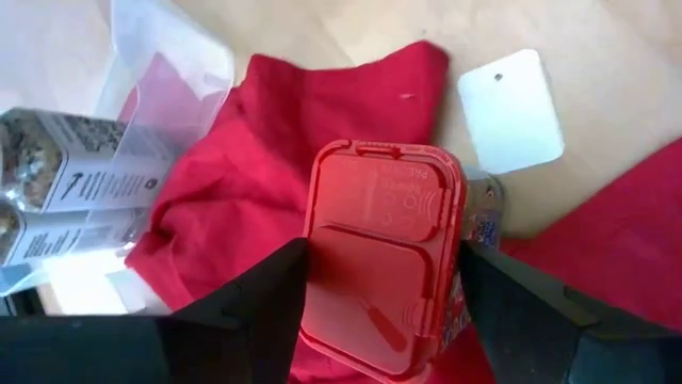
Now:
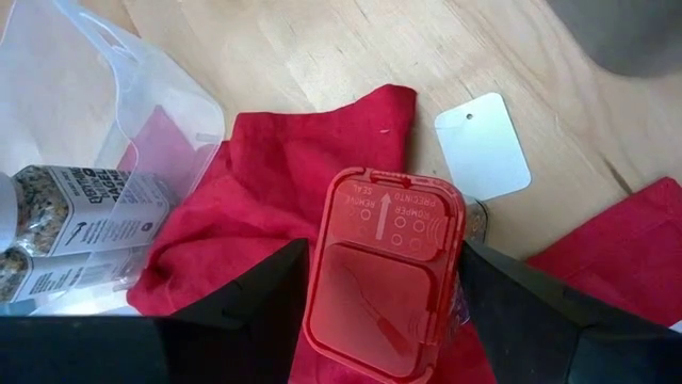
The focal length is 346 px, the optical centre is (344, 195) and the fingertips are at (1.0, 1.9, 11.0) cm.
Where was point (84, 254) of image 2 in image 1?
[82, 212]
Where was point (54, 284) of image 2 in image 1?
[51, 247]
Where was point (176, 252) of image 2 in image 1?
[179, 212]
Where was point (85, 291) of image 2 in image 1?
[86, 257]
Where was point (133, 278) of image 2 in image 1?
[135, 241]
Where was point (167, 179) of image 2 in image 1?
[171, 132]
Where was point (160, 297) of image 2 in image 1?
[162, 262]
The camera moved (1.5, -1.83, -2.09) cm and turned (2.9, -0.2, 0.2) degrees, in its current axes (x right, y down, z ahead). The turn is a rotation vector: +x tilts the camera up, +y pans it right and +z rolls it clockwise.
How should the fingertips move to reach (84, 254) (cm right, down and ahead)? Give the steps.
Same point in image 1: (82, 212)
Lens distortion: small
Corrected for the turn = (82, 212) rotated by (-2.9, 0.2, -0.2) degrees = (83, 230)
Disparity in y = 230 - 254 = -24 px
Pixels from centre = 230 - 195 = 35 px
Depth = (focal length * move down - pixels from centre * move ahead) / disparity = (346 * (-1.83) - 35 * (-2.09)) / (-24) = (-633.18 - (-73.15)) / (-24) = -560.03 / (-24) = 23.3 cm
Right of the camera ≈ -17.7 cm
Down from the camera ≈ 4.0 cm
Offset = (right, down, depth) - fingertips = (-17.7, 4.0, 23.3) - (1.0, 1.9, 11.0) = (-18.7, 2.1, 12.3) cm
Would the fingertips close on that exact spot? no
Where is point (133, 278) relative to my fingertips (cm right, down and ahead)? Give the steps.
Same point in image 1: (135, 241)
Lens distortion: small, but the point shifts too little to triangulate reliably
Depth ≈ 25.9 cm
Right of the camera = (x - centre x) * depth / focal length = (133 - 344) * 25.9 / 346 = -15.8 cm
Down from the camera = (y - centre y) * depth / focal length = (278 - 195) * 25.9 / 346 = 6.2 cm
Offset = (right, down, depth) - fingertips = (-15.8, 6.2, 25.9) - (1.0, 1.9, 11.0) = (-16.8, 4.3, 14.9) cm
Would the fingertips close on that exact spot? no
